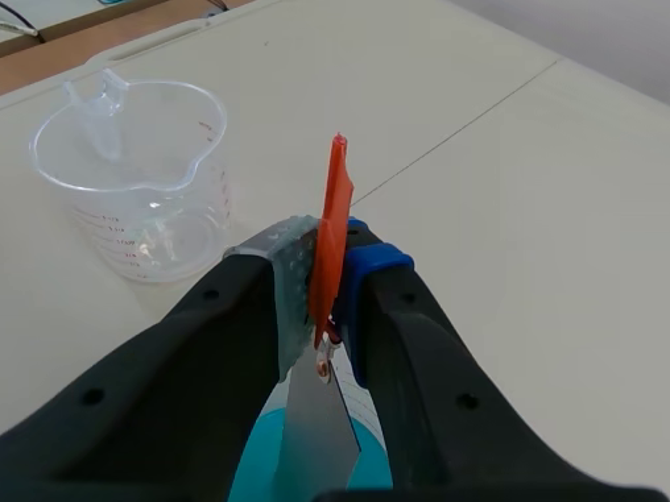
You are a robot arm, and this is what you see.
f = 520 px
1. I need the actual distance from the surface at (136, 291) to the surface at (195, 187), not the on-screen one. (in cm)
About 9.6 cm.
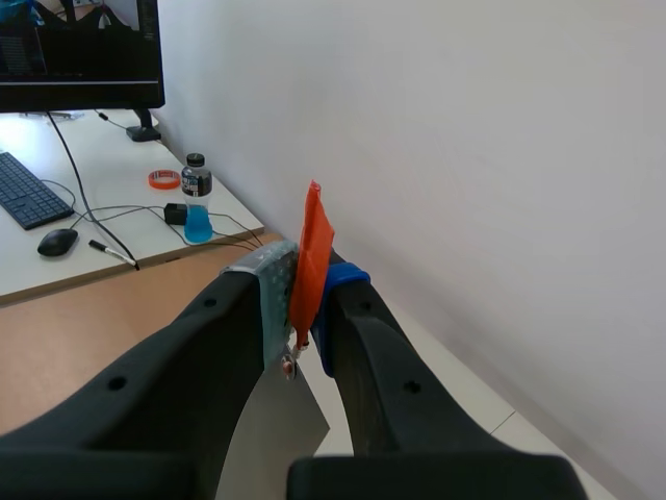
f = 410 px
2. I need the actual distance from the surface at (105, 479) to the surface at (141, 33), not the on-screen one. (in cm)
About 139.0 cm.
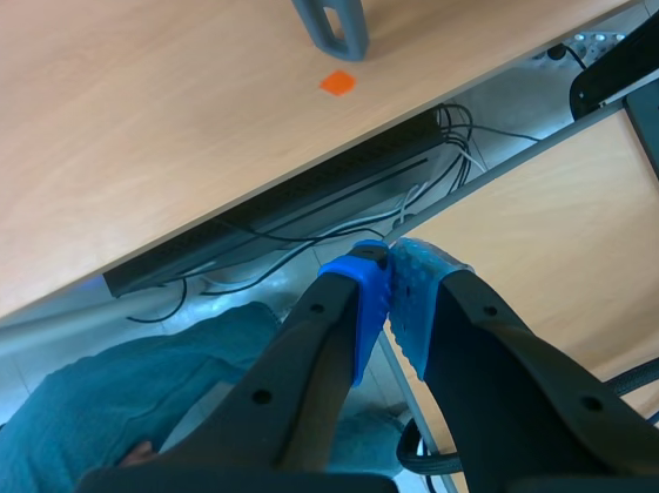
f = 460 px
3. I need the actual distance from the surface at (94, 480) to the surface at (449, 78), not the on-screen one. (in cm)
About 38.1 cm.
